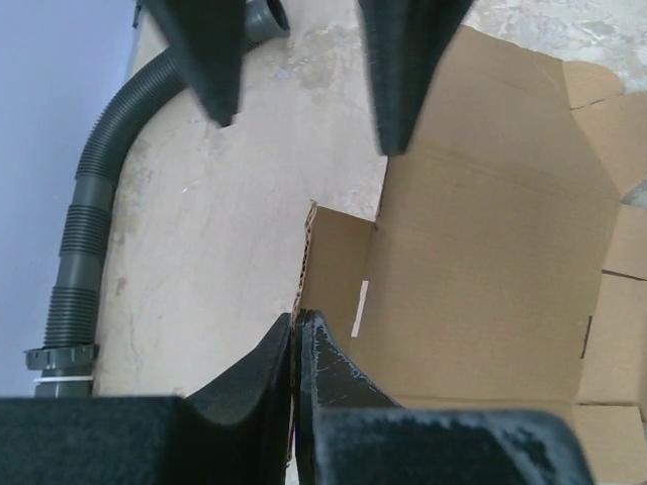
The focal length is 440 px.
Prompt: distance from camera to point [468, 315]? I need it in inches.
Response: 9.6 in from the camera.

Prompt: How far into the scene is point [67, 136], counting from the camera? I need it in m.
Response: Approximately 0.565 m.

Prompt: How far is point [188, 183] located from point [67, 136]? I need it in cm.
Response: About 20.0 cm apart.

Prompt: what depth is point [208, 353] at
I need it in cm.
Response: Maybe 43.1 cm.

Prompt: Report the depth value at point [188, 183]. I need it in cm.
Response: 50.4 cm.

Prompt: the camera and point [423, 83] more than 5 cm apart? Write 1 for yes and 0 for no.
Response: 1

